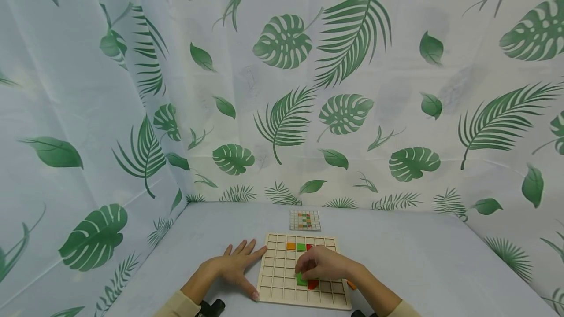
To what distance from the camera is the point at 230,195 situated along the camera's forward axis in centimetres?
84.8

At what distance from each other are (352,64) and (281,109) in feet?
0.737

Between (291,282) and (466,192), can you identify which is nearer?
(291,282)

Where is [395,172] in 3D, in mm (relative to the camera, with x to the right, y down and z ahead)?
(400, 51, 698)

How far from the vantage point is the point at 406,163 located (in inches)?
26.63

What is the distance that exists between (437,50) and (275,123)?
452 mm

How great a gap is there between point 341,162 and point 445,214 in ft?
1.516

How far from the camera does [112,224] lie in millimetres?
442

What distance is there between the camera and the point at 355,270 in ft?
1.497

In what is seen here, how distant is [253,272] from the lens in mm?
572

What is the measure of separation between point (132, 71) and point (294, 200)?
66.8cm

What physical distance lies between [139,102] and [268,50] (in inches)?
13.30

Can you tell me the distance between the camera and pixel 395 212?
0.801 meters

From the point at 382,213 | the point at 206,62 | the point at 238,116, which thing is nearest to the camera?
the point at 206,62

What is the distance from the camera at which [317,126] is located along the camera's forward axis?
0.643 meters

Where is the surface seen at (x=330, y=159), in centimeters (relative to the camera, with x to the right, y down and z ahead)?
(18.5, 0.1, 69.6)

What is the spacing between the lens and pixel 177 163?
2.271 feet

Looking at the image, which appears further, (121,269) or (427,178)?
(427,178)

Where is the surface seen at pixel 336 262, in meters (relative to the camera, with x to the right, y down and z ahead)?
(0.141, 0.257, 0.477)

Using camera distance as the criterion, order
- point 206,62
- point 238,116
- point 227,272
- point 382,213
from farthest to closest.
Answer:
point 382,213
point 238,116
point 206,62
point 227,272

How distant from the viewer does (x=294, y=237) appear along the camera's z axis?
0.678 m

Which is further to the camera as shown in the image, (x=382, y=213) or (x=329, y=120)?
(x=382, y=213)

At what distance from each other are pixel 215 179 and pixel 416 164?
26.94 inches
